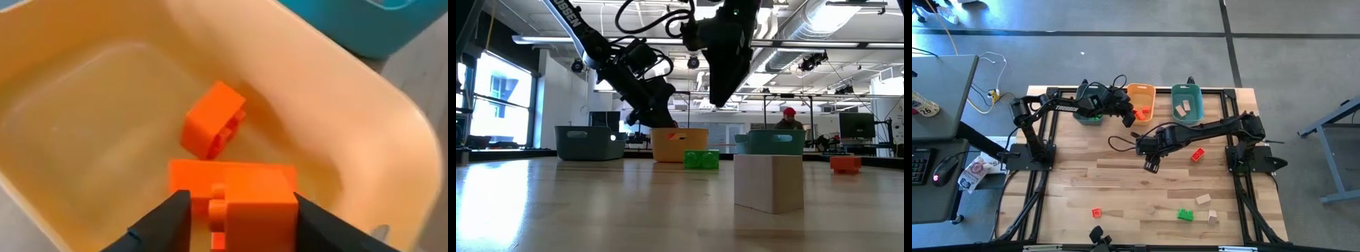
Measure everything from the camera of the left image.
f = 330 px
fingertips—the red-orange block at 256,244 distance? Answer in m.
about 0.024 m
